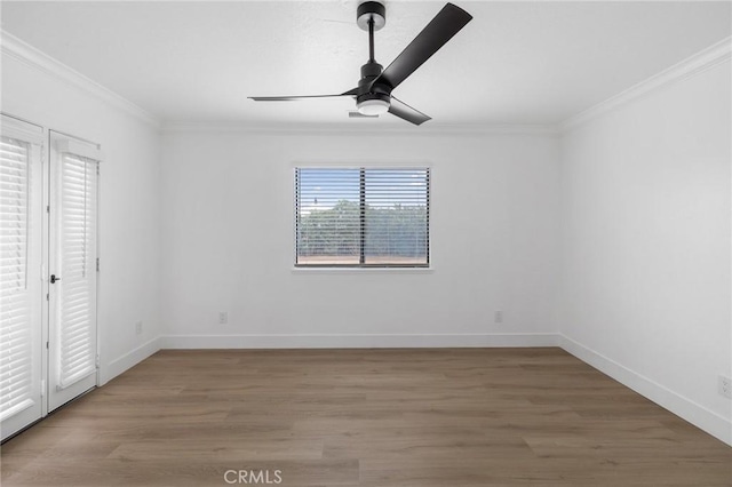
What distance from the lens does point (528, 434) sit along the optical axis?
233cm

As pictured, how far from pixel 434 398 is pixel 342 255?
6.21 feet

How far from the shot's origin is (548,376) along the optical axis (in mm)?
3277

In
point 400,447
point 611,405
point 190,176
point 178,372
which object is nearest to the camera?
point 400,447

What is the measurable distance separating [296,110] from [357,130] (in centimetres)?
79

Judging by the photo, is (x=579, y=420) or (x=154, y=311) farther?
(x=154, y=311)

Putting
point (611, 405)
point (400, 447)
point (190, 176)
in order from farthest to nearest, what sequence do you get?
1. point (190, 176)
2. point (611, 405)
3. point (400, 447)

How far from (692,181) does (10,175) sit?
4.52 m

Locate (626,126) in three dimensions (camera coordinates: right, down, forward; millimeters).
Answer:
(2249, -1013, 3109)

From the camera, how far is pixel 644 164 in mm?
2930

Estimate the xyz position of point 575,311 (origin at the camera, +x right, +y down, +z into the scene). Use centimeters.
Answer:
(224, 73, 384)

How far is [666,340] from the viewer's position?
274 centimetres

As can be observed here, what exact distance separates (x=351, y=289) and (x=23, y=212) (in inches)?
111

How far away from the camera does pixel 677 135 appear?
2627mm

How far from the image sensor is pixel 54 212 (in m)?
2.57

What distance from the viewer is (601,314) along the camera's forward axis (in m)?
3.46

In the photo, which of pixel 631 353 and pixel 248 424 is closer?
pixel 248 424

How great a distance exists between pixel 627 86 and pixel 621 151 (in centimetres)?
55

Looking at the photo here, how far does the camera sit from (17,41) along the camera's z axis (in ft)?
7.27

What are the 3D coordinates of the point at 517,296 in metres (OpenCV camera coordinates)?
(1.73, 0.61, 4.10)

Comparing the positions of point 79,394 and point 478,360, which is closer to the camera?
point 79,394

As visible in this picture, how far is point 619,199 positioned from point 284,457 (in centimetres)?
337

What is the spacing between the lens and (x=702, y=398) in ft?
8.01
